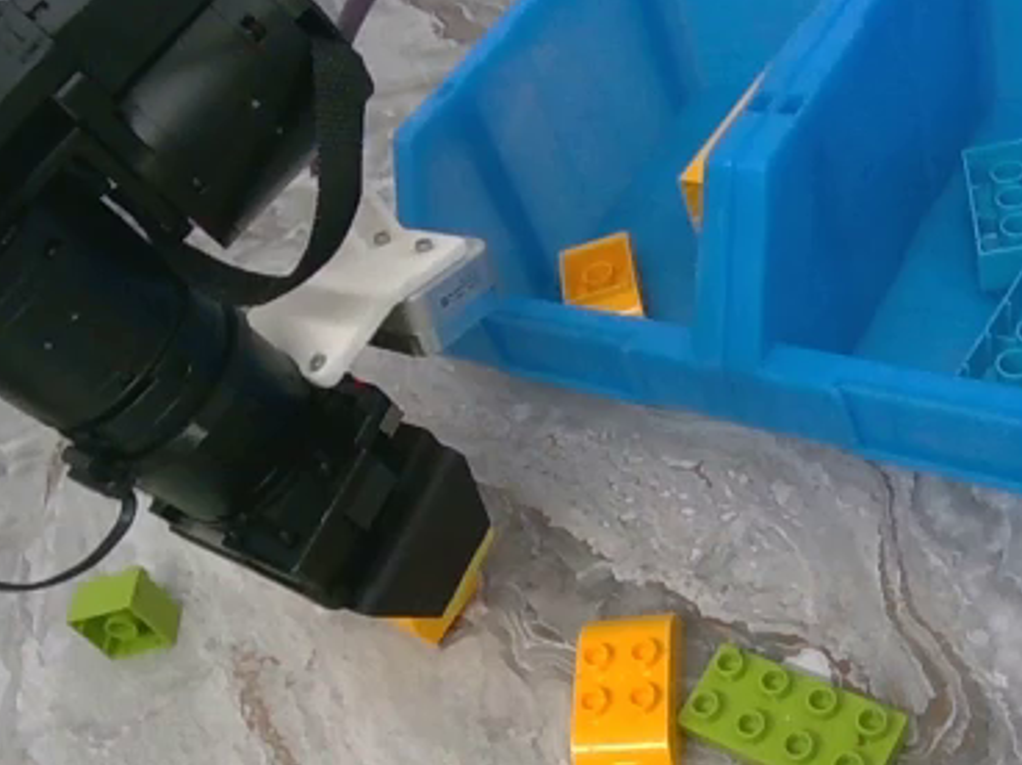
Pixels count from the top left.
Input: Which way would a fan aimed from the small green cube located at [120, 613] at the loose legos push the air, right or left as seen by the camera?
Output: Right.
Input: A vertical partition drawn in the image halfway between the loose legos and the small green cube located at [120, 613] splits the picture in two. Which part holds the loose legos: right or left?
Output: Right.
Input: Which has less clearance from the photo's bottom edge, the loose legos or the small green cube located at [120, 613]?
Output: The loose legos.
